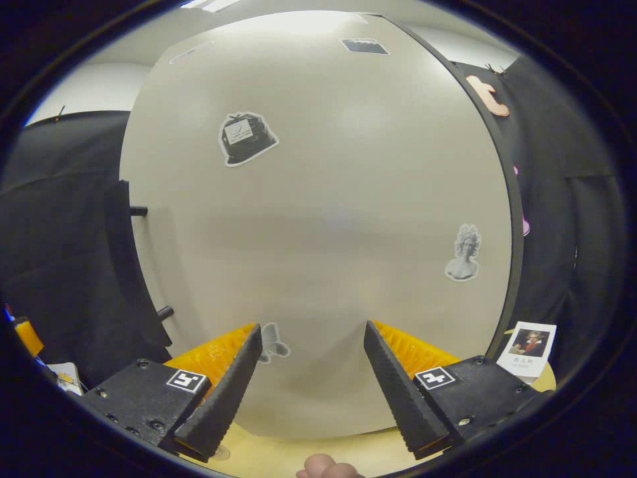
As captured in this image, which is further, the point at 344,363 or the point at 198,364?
the point at 344,363

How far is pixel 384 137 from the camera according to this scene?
13.1cm

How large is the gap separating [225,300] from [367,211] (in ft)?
0.43

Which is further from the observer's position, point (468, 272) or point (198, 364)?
point (468, 272)

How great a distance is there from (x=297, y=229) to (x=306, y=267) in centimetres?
3.0

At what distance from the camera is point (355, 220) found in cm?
14.1

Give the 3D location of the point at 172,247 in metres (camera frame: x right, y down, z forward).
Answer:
(-0.123, 0.007, 0.148)

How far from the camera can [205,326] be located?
0.517 feet

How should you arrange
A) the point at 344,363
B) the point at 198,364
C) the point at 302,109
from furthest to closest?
the point at 344,363 → the point at 302,109 → the point at 198,364

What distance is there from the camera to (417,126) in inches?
5.05

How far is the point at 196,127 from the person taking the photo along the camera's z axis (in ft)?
0.44

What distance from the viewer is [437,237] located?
0.459 ft

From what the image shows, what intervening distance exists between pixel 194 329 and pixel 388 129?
254mm

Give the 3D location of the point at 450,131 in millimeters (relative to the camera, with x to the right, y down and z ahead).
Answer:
(109, -99, 127)

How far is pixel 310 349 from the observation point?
15.7cm

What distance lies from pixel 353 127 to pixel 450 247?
0.12 meters

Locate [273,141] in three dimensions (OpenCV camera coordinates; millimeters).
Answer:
(-31, -79, 134)

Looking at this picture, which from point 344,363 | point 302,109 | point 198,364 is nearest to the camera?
point 198,364

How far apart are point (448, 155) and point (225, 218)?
0.18 metres

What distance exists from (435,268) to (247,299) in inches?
5.78

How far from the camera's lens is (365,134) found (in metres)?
0.13

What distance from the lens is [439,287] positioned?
145 millimetres

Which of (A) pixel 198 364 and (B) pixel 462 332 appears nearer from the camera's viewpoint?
(A) pixel 198 364
